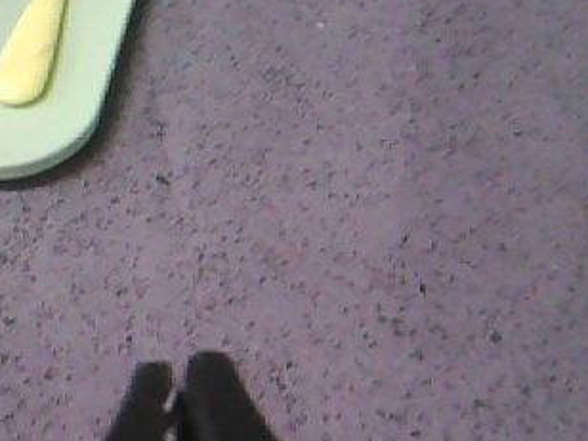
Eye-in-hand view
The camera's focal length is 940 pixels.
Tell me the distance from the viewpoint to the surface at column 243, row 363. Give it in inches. That's 11.4 inches.
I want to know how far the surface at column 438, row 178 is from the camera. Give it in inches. 13.7 inches or so.
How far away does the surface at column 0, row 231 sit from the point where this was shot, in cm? Approximately 32.0 centimetres.
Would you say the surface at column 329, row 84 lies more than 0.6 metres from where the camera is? No.
